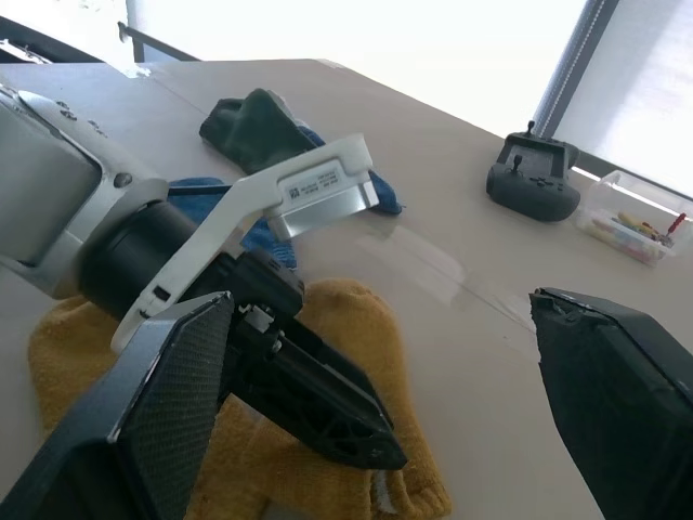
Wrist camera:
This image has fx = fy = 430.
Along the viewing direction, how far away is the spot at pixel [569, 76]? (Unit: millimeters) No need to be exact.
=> Approximately 707 millimetres
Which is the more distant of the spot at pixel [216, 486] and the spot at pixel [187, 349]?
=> The spot at pixel [216, 486]
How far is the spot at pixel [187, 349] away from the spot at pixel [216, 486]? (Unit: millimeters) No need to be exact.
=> Approximately 121 millimetres
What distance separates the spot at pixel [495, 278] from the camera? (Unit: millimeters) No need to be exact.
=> Approximately 342 millimetres
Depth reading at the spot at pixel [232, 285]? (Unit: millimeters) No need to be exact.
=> Approximately 156 millimetres
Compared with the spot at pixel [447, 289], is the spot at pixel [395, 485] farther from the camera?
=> No
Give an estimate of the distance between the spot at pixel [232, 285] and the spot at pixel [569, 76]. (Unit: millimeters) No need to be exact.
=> Approximately 763 millimetres
